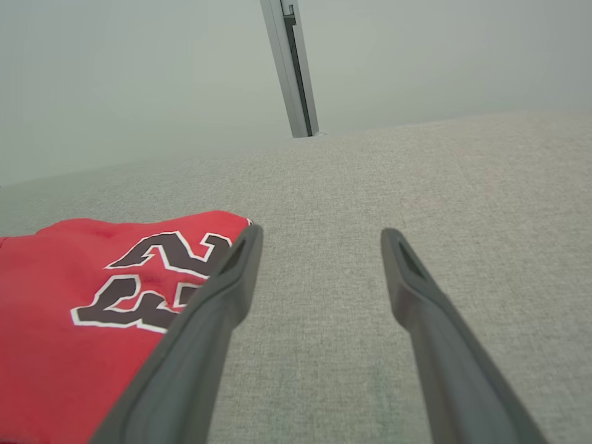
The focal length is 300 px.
Between the point at x=78, y=236 and the point at x=127, y=98, the one more in the foreground is the point at x=78, y=236.
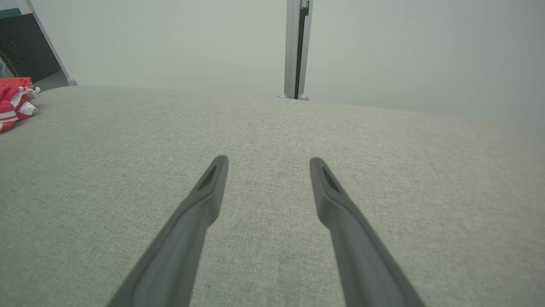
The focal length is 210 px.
Between the point at x=217, y=292 and the point at x=331, y=105, the one more in the foreground is the point at x=217, y=292.
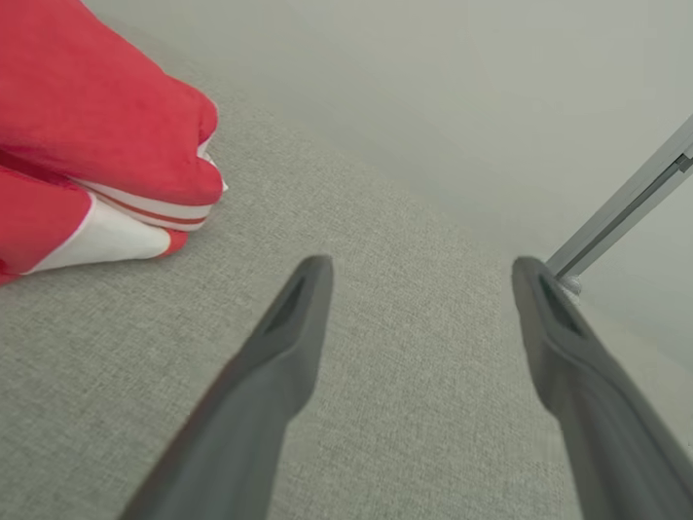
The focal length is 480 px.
Between the point at x=635, y=272 and the point at x=399, y=352, the one more in the foreground is the point at x=399, y=352.
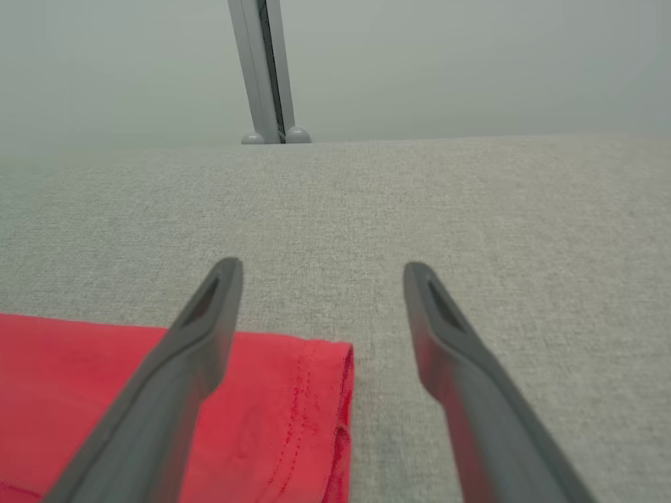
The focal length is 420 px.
Between the point at x=133, y=163 and the point at x=444, y=208, the one more in the foreground is the point at x=444, y=208.
